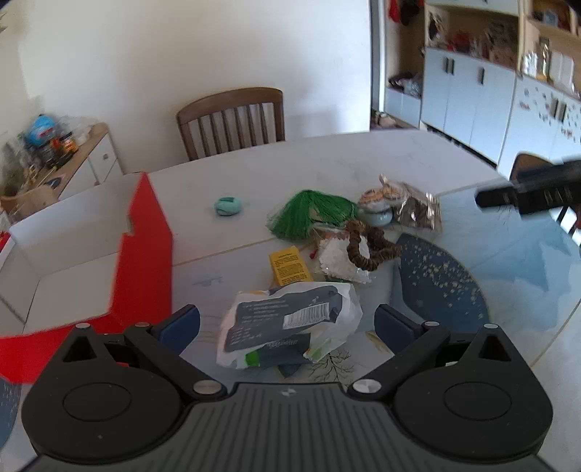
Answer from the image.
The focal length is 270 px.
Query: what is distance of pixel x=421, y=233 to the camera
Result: About 33.9 cm.
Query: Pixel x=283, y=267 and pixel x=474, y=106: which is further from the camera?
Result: Pixel x=474, y=106.
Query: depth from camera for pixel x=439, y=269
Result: About 29.0 cm.
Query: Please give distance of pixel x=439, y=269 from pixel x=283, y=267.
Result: About 18.7 cm.
